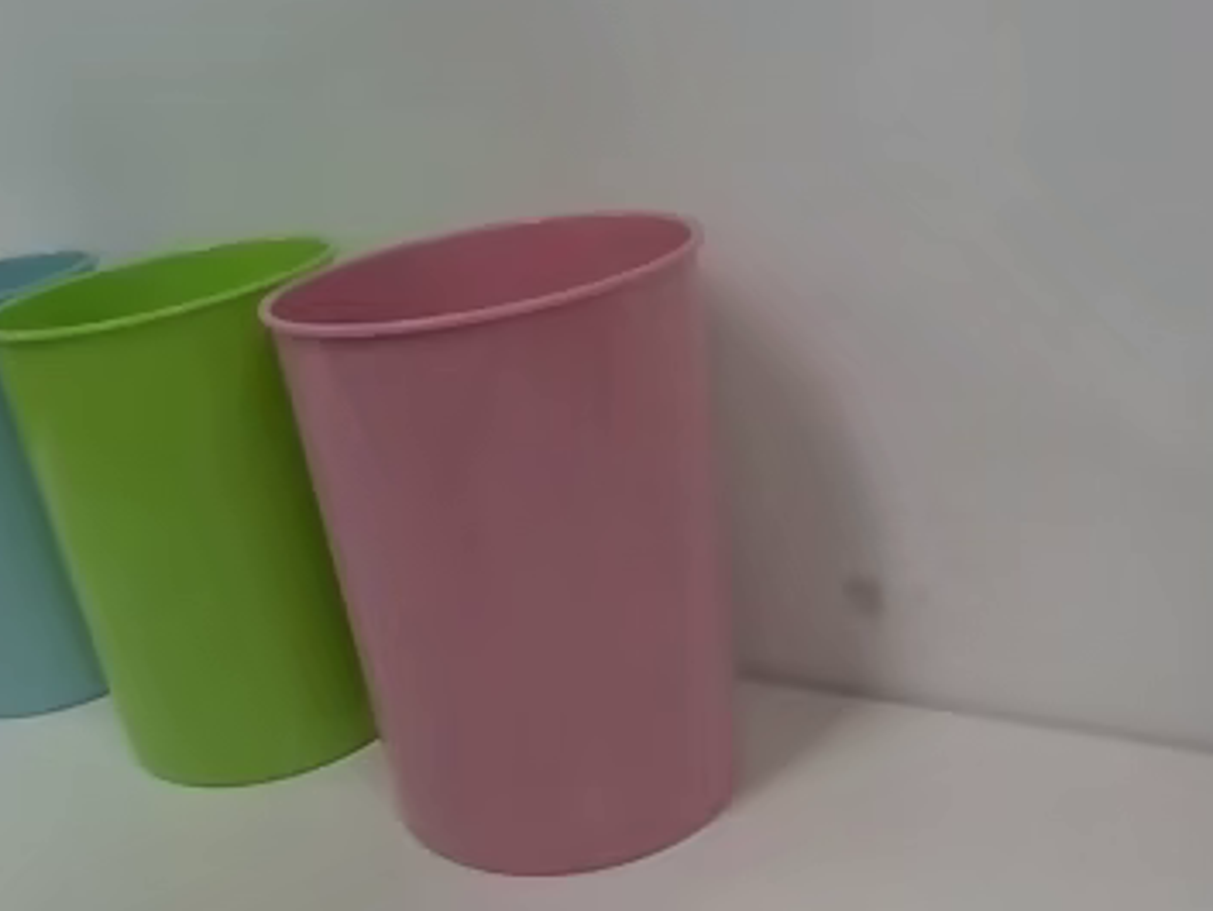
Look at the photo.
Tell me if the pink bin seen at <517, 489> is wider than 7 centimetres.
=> yes
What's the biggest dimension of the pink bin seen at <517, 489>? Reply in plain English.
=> That's around 26.6 centimetres.
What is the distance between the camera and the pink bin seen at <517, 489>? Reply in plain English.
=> About 45.6 centimetres from the camera.
